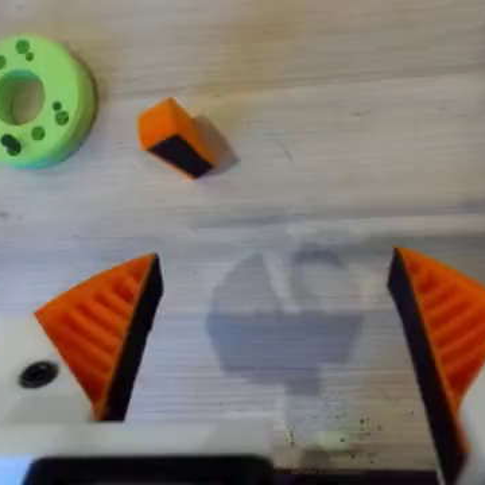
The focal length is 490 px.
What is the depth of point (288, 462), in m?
0.31
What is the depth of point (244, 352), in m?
0.32
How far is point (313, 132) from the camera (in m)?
0.32
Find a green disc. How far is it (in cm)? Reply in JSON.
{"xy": [34, 143], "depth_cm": 32.3}
